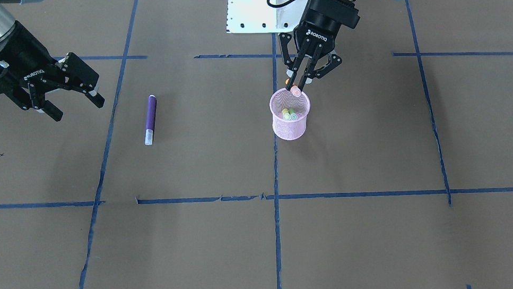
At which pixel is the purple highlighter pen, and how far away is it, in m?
(151, 106), 0.908 m
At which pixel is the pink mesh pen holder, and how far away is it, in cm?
(289, 117), 80.5 cm
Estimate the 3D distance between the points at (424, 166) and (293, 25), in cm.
52.0
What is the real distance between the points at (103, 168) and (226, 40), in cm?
45.9
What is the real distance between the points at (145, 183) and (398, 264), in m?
0.590
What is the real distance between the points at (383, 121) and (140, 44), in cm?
67.9
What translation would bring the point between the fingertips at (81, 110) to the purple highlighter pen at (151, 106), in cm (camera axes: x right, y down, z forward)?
3.3, -3.8, 23.7
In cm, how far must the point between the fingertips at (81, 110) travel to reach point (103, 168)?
21.3
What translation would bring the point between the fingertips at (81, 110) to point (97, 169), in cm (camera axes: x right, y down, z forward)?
-6.7, 11.5, 17.3
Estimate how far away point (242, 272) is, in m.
0.763
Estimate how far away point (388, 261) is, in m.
0.786
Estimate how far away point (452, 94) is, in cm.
97.0
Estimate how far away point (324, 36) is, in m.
0.686
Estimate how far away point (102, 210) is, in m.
0.806
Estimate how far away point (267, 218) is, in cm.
81.3
